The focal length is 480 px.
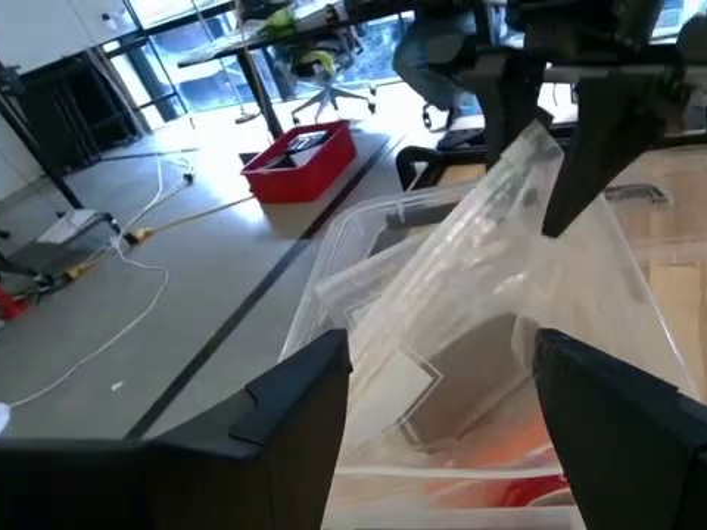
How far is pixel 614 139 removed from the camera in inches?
8.71

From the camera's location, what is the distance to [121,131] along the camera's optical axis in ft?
15.474

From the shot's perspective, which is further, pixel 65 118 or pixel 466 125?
pixel 65 118

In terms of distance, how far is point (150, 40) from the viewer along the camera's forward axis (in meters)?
4.339

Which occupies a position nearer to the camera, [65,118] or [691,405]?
[691,405]

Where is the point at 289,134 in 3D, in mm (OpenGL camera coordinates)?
(-396, 819, -3036)

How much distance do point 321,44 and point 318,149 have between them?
1.054 metres

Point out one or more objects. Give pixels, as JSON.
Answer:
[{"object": "clear plastic bag", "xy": [500, 237]}]

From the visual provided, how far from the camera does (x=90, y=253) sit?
2984mm

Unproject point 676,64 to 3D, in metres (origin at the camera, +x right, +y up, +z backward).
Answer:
(0.134, 0.084, -0.188)

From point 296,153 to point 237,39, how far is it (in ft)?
2.204

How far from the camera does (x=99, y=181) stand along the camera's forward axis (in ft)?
14.032

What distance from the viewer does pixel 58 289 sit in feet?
8.997

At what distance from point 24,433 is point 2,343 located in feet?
2.846

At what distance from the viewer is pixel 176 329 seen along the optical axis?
80.16 inches

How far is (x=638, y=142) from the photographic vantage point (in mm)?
228

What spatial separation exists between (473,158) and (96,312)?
221.9 cm
